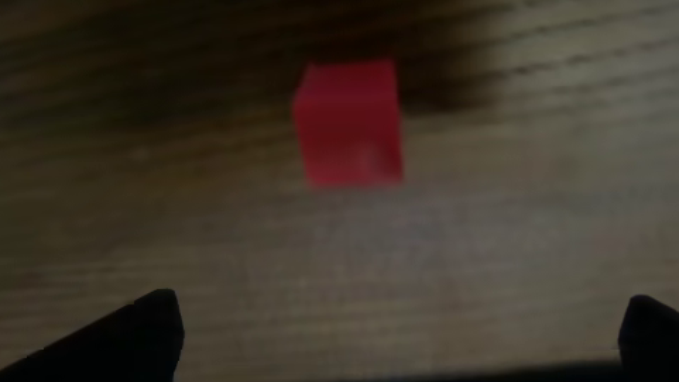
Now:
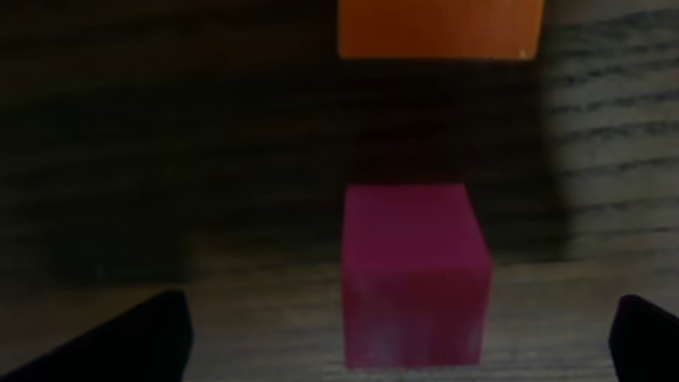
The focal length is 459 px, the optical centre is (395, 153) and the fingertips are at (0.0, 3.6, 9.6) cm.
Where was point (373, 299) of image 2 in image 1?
[318, 128]
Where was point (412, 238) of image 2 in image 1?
[346, 88]
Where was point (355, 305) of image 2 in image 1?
[306, 133]
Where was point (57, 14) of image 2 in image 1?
out of view
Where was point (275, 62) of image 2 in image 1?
out of view
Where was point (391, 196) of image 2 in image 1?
[339, 69]
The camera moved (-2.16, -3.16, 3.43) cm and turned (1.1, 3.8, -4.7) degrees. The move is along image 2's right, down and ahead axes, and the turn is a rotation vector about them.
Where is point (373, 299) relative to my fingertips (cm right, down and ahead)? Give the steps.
Same point in image 1: (318, 128)
Lens distortion: small
Without the rotation = (318, 128) rotated by (-1.1, -3.8, 4.7) degrees = (288, 129)
Parallax in y = 129 − 299 = -170 px
Pixels from centre = 129 − 153 = -24 px
Depth = (focal length × move down − pixels from centre × move ahead) / parallax = (459 × (-3.16) − (-24) × 3.43) / (-170) = (-1450.44 − (-82.32)) / (-170) = -1368.12 / (-170) = 8.0 cm
Right of the camera = (x − centre x) × depth / focal length = (373 − 395) × 8.0 / 459 = -0.4 cm
Down from the camera = (y − centre y) × depth / focal length = (299 − 153) × 8.0 / 459 = 2.5 cm
Offset = (right, down, depth) − fingertips = (-0.4, 2.5, 8.0) − (0.0, 3.6, 9.6) = (-0.4, -1.1, -1.6) cm
Between the fingers? maybe
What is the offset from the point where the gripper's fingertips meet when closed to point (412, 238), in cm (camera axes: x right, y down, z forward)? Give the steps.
Same point in image 1: (346, 88)
Lens distortion: small
Without the rotation = (346, 88) rotated by (-1.1, -3.8, 4.7) degrees = (320, 91)
Parallax in y = 91 − 238 = -147 px
Pixels from centre = 91 − 153 = -62 px
Depth = (focal length × move down − pixels from centre × move ahead) / parallax = (459 × (-3.16) − (-62) × 3.43) / (-147) = (-1450.44 − (-212.66)) / (-147) = -1237.78 / (-147) = 8.4 cm
Right of the camera = (x − centre x) × depth / focal length = (412 − 395) × 8.4 / 459 = 0.3 cm
Down from the camera = (y − centre y) × depth / focal length = (238 − 153) × 8.4 / 459 = 1.6 cm
Offset = (right, down, depth) − fingertips = (0.3, 1.6, 8.4) − (0.0, 3.6, 9.6) = (0.3, -2.0, -1.2) cm
Between the fingers? no
